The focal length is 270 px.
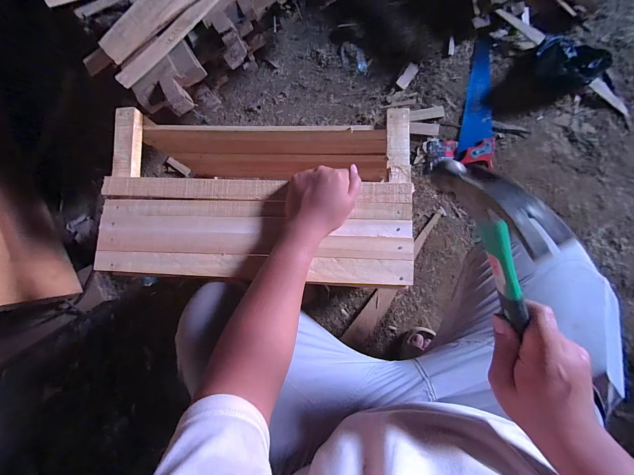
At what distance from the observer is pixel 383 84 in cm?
80.3

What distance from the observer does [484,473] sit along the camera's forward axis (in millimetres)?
258

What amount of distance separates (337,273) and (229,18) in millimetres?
477

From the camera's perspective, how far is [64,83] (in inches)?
33.02

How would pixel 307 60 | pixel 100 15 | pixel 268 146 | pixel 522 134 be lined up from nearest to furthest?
pixel 100 15 → pixel 268 146 → pixel 522 134 → pixel 307 60

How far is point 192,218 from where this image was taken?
459 millimetres

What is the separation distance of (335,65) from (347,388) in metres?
0.846

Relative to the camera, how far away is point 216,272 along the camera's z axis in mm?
439

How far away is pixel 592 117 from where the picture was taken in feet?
2.417

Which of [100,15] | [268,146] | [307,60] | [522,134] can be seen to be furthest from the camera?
[307,60]

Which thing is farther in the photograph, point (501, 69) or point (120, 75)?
point (501, 69)

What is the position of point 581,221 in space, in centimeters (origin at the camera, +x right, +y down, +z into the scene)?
(68.1, -4.2, 70.2)

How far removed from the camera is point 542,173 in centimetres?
70.7

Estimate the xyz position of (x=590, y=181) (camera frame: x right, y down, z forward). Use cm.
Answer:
(72.2, -14.7, 72.1)

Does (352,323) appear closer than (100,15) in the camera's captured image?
No

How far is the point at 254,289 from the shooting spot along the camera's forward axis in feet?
1.235

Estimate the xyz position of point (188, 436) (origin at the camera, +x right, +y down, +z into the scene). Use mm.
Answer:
(-125, 193, 264)

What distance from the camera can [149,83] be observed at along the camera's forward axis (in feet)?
1.545

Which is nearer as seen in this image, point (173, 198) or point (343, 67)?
point (173, 198)

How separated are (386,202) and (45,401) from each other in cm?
122.6

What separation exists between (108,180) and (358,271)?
44.6 centimetres

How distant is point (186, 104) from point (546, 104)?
923 millimetres

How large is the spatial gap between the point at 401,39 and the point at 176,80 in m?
0.665
